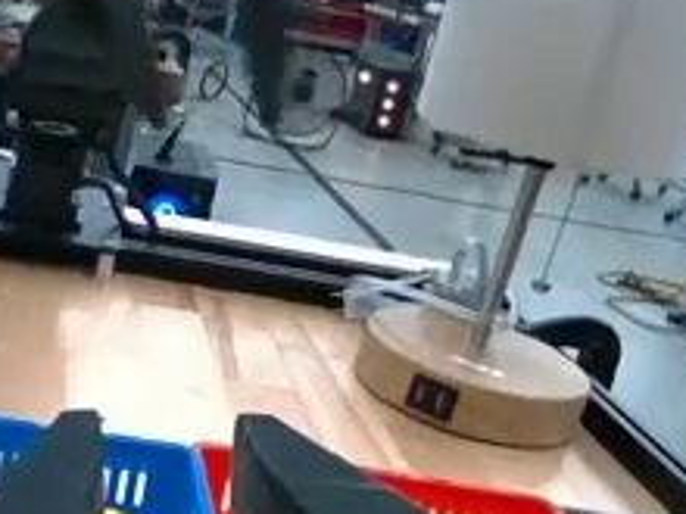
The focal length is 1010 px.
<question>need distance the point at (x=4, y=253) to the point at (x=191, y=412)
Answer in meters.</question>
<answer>about 0.244 m</answer>
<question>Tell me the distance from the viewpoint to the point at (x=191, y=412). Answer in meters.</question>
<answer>about 0.553 m</answer>
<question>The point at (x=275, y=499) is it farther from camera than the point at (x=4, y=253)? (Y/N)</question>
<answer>N</answer>
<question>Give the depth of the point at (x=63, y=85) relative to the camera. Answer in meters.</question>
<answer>about 0.689 m</answer>
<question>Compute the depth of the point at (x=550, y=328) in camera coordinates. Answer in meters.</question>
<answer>about 0.775 m</answer>
